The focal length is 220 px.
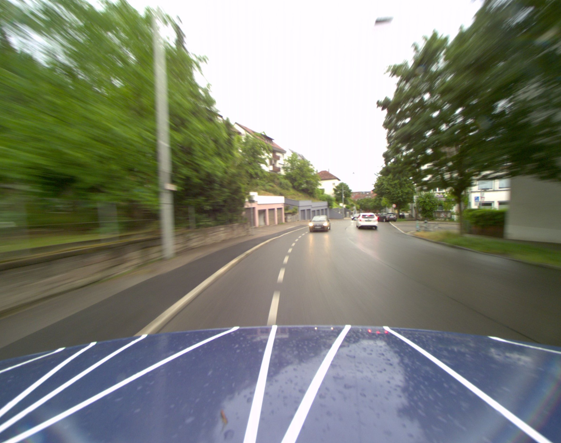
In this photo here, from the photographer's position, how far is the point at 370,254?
8868 mm

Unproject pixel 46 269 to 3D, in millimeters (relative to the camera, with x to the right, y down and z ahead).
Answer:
(-4180, 856, 3780)

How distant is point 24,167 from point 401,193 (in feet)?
132

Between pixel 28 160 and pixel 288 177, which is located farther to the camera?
pixel 288 177

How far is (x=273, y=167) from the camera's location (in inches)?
1861

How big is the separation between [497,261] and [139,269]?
12.0m

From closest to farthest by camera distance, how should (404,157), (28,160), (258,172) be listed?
1. (28,160)
2. (404,157)
3. (258,172)

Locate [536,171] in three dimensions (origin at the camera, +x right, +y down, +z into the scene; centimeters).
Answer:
(1034, -201, 901)

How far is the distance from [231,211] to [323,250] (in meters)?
6.89

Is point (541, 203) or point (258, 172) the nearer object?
point (541, 203)

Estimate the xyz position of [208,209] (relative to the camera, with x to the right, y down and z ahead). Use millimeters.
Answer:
(-3406, -548, 10019)

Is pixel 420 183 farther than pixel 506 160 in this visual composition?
Yes

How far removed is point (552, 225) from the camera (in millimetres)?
10757

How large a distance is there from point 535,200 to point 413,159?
6316 mm

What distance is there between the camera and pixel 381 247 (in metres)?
10.7

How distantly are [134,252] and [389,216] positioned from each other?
3492 cm

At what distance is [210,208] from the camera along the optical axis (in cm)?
1057

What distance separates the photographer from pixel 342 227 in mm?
24430

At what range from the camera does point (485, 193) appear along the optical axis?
29657 mm

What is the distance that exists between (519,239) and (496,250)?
5408mm

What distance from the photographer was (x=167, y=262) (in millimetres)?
6988

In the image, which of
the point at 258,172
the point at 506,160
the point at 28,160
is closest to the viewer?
the point at 28,160

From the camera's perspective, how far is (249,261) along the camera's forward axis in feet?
26.2
